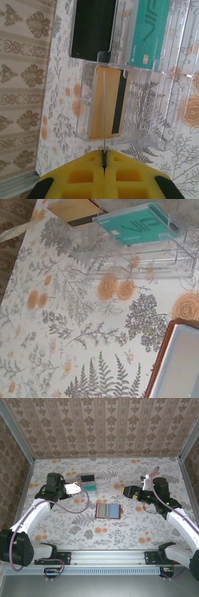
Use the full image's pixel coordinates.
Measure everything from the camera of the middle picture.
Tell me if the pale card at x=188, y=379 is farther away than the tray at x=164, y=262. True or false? False.
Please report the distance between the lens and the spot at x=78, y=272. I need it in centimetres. 53.8
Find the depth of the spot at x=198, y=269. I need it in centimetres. 35.7
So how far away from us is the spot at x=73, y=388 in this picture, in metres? 0.463
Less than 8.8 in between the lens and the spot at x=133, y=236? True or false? False.
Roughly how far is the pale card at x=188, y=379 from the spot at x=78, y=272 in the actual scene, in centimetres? 27.7
